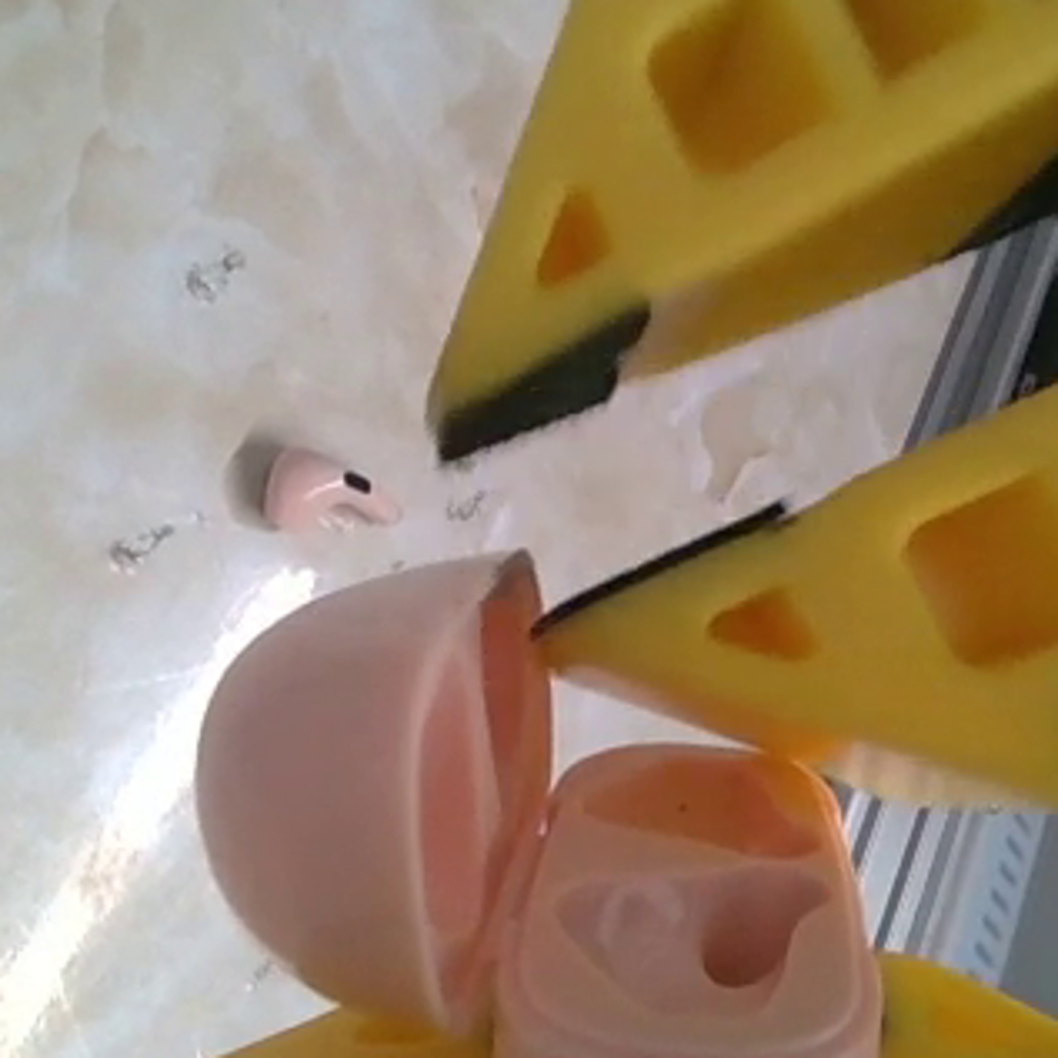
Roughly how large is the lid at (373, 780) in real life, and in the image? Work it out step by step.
Real span: about 2.5 cm
Endpoints: (373, 582), (373, 1009)
Span in the image = 1009 - 582 = 427 px
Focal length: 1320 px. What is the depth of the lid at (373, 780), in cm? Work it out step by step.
Depth = focal length * real span / span in the image = 1320 * 2.5 / 427 = 7.7 cm
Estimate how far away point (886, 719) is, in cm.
8.1
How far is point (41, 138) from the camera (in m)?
0.223
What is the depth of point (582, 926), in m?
0.075
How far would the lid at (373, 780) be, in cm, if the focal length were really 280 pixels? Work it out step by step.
Depth = focal length * real span / span in the image = 280 * 2.5 / 427 = 1.6 cm
